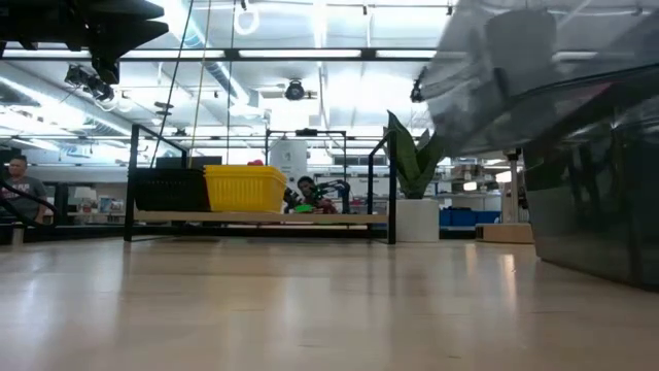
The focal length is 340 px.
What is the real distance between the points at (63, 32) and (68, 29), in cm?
0.6
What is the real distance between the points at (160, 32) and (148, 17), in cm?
2.7
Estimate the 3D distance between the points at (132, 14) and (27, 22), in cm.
9.9
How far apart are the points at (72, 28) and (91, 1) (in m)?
0.060
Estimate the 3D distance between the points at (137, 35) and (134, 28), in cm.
1.1
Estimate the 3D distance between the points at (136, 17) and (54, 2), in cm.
7.4
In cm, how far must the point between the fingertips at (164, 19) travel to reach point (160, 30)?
1.5
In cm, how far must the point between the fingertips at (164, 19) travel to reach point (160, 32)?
1.7
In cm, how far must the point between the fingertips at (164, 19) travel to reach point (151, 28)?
2.0
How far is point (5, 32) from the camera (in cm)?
34.8
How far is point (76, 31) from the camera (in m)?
0.391
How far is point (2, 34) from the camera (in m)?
0.350
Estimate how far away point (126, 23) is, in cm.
40.4
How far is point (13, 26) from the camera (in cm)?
34.2
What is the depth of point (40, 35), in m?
0.358
